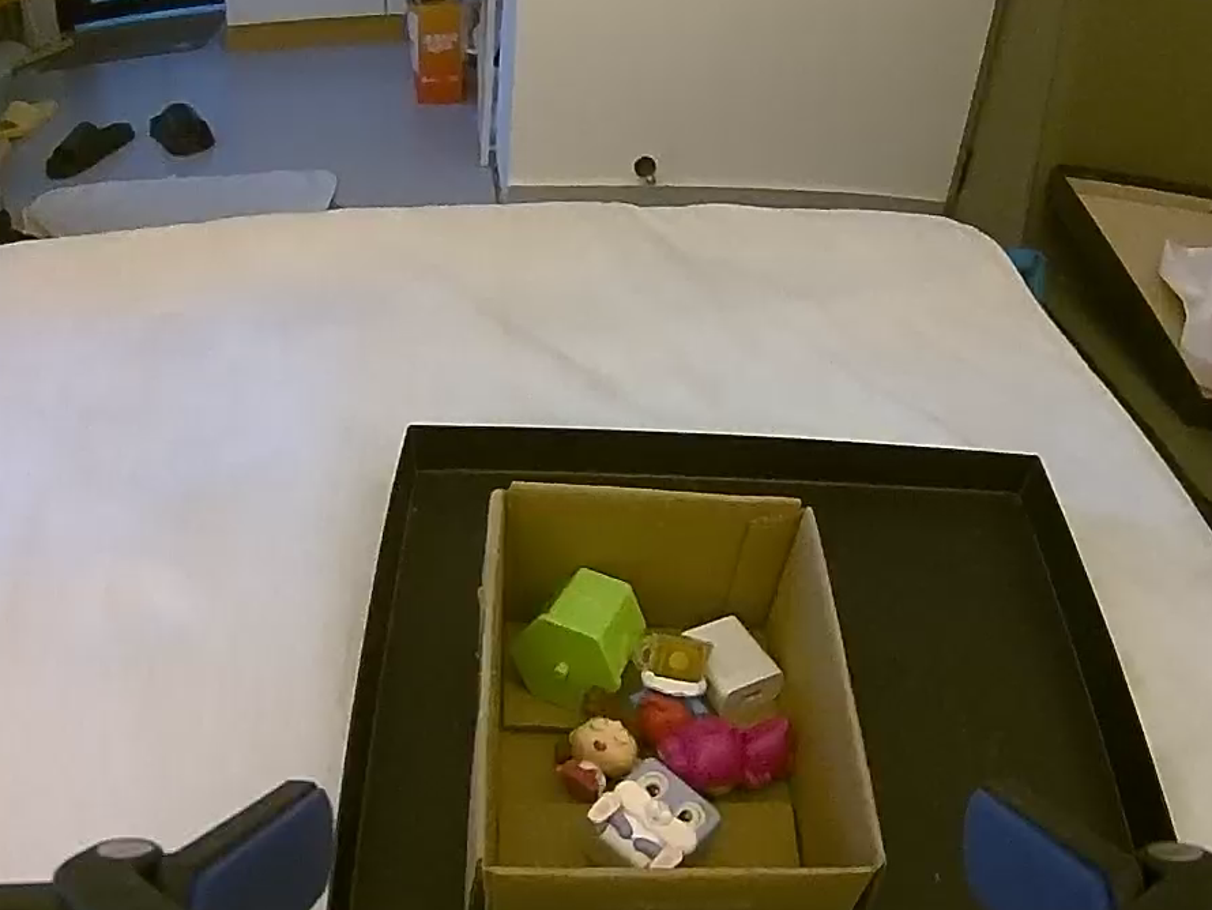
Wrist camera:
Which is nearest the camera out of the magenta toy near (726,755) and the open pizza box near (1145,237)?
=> The magenta toy.
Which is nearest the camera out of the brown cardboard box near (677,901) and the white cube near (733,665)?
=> The brown cardboard box.
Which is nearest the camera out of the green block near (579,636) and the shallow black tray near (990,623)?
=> The green block.
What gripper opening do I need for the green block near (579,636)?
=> About 5.0 centimetres.
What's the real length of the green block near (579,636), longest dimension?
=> About 7.2 centimetres.
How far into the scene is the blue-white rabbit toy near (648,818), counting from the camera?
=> About 42.0 centimetres.
